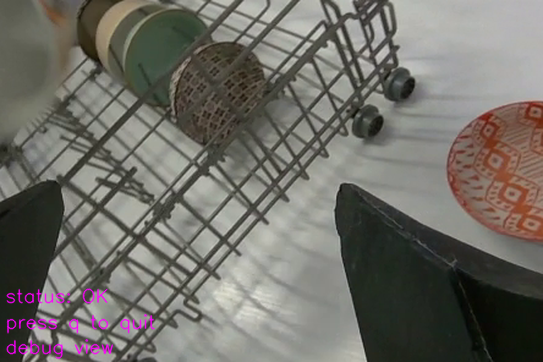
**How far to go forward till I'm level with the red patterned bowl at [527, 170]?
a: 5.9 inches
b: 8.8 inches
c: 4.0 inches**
a

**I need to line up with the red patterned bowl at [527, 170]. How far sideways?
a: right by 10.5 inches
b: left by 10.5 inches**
a

